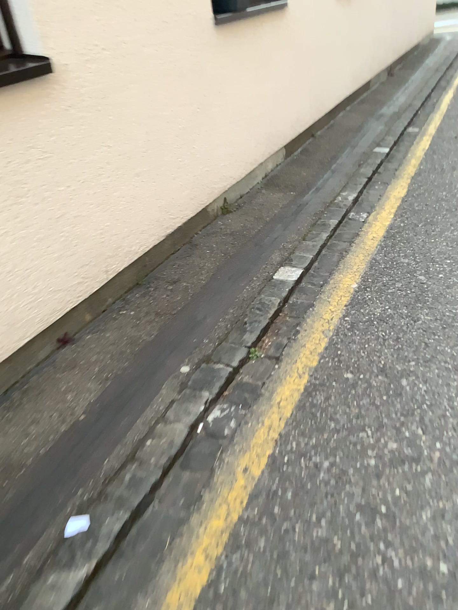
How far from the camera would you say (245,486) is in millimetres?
1495

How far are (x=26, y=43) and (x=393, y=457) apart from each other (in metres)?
1.86

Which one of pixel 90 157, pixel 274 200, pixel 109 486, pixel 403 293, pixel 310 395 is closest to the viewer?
pixel 109 486

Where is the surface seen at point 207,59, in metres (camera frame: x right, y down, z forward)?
(-0.12, -1.36, 2.87)

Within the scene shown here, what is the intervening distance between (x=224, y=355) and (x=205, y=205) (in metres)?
1.36

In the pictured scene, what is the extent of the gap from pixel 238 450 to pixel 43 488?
0.61 meters

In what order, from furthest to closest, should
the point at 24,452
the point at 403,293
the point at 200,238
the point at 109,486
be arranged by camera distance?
the point at 200,238 > the point at 403,293 > the point at 24,452 > the point at 109,486

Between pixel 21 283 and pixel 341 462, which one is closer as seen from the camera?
pixel 341 462

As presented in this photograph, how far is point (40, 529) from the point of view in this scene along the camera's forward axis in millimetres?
1396

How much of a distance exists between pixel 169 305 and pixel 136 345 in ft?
1.08

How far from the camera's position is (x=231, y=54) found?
311 centimetres

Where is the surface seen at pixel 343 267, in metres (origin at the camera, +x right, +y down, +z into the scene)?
(0.60, -0.16, 2.62)

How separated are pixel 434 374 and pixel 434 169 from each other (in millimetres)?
2442

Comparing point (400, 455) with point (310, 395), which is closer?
point (400, 455)

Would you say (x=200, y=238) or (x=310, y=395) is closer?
(x=310, y=395)

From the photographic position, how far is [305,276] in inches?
101

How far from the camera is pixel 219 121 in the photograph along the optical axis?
123 inches

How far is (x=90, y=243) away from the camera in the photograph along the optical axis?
7.27 feet

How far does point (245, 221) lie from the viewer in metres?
3.15

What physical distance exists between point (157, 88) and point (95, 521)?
6.47ft

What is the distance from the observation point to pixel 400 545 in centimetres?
128

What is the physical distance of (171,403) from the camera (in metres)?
1.81

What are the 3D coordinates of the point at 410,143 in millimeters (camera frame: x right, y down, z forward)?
(1599, -1364, 4438)
